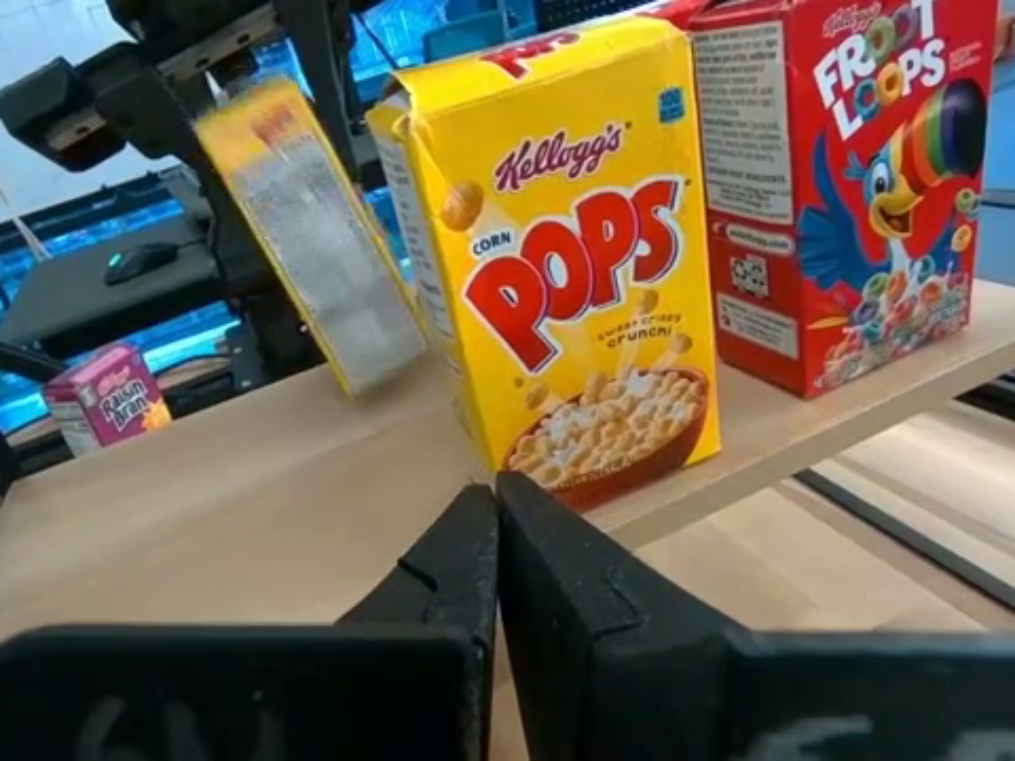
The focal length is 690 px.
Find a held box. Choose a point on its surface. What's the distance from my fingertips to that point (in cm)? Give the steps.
Where the fingertips would meet: at (499, 498), depth ≈ 10.9 cm
Held box: at (305, 242), depth ≈ 26.3 cm
Ahead = object depth − fingertip depth = 26.3 − 10.9 = 15.4 cm
Right of the fingertips ≈ -5.9 cm
Down from the fingertips ≈ -7.1 cm
Total distance = √(ahead² + right² + down²) = √(15.4² + (-5.9)² + (-7.1)²) = 18.0 cm
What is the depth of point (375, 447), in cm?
27.7
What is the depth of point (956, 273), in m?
0.229
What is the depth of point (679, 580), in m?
0.373
